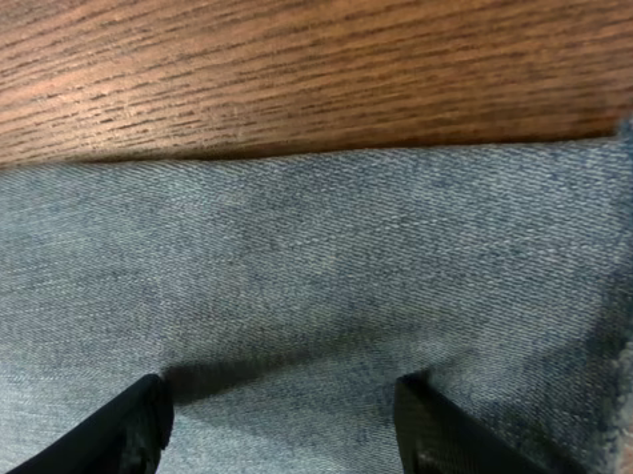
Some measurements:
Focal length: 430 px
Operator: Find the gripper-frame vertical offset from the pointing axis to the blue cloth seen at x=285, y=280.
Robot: up: 1.0 inches
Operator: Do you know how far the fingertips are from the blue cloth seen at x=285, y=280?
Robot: roughly 1.0 inches
